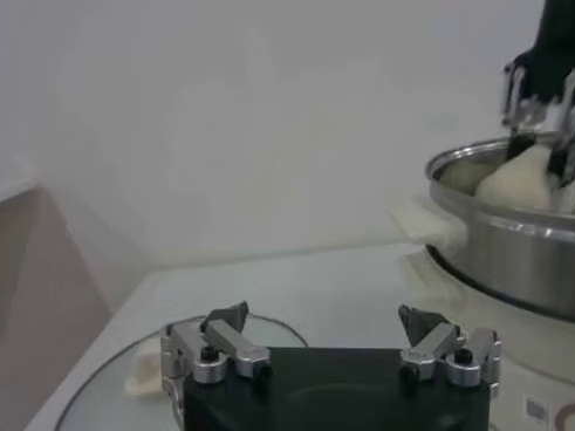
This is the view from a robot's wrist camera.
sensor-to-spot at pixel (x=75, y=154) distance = 72.0 cm.
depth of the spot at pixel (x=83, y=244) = 78.2 cm.
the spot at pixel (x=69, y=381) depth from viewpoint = 50.8 cm.
